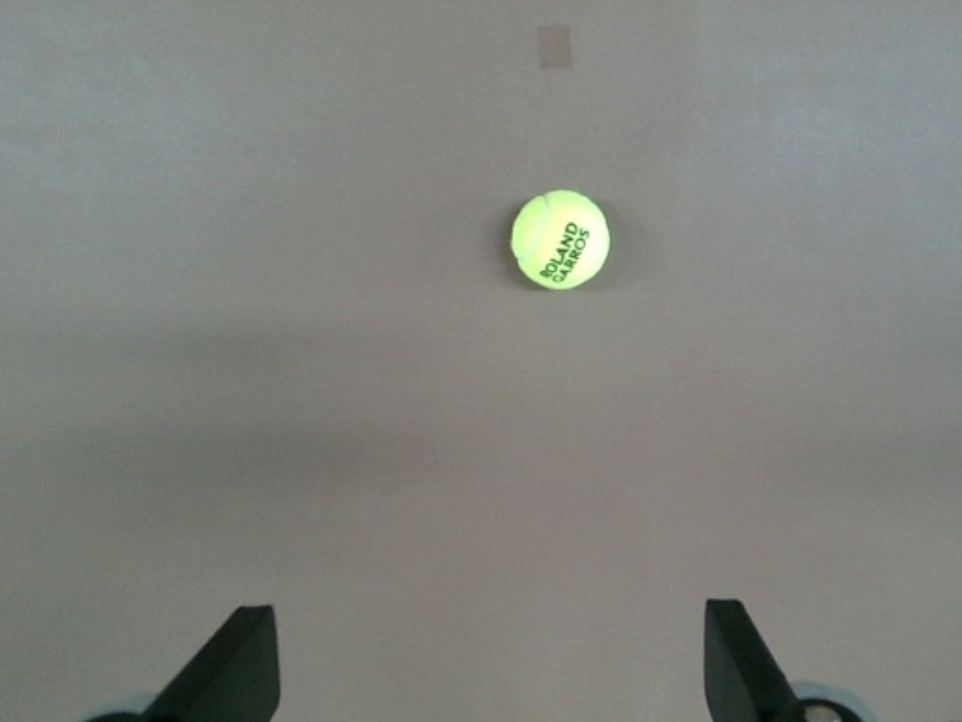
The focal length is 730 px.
Q1. Please state the horizontal and vertical adjustment that aligns the gripper's axis with the ball. Give it in inches. Digits only. Count right and down as positive.
A1. 0.9, -4.1

Q2. how much further does the gripper need to advance to be level with the ball
Give it in inches. Digits only.
A2. 12.9

